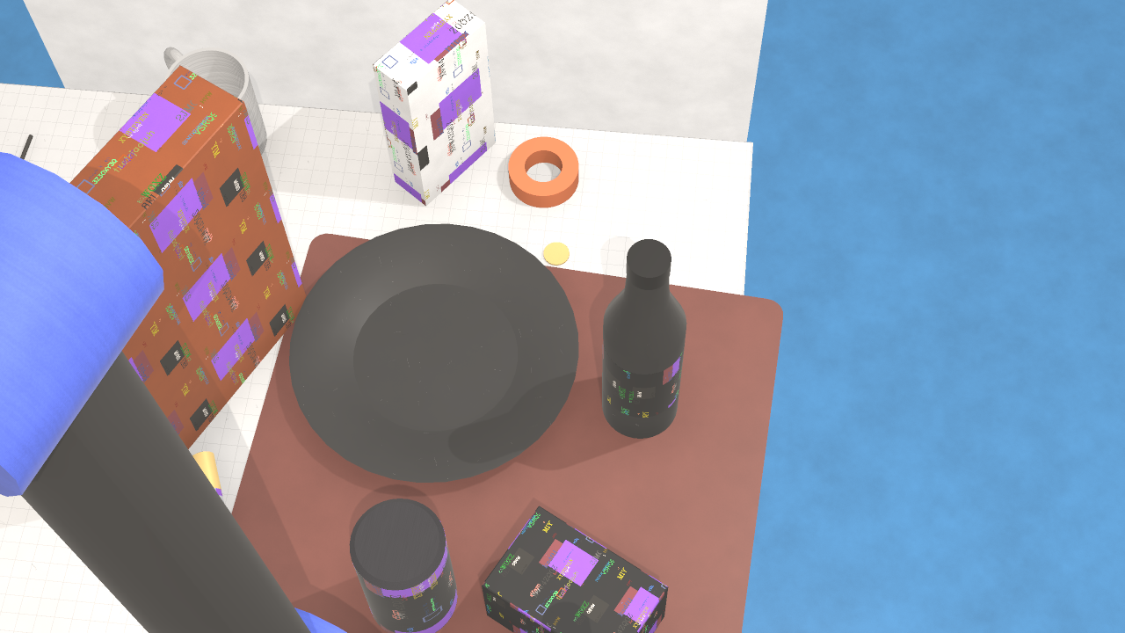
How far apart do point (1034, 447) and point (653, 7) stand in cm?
84.3

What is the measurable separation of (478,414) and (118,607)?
1.012 ft

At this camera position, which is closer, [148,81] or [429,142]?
[429,142]

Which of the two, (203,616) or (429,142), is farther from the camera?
(429,142)

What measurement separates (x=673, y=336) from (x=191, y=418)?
0.384 m

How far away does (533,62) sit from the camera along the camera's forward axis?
5.630ft

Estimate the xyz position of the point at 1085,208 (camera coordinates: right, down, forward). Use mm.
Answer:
(719, -148, 2257)

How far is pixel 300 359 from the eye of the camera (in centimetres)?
130.5

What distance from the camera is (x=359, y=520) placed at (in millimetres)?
1130

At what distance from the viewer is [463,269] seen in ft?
4.430

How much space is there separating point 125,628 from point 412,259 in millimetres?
368

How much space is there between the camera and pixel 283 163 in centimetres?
141.4

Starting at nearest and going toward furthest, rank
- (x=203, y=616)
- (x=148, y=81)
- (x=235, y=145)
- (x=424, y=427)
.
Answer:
(x=203, y=616) → (x=235, y=145) → (x=424, y=427) → (x=148, y=81)

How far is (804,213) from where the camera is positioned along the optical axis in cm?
226.0

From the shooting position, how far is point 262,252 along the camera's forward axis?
4.031ft

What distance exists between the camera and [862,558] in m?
2.025

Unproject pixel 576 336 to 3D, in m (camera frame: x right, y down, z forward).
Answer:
(0.011, 0.016, 1.309)
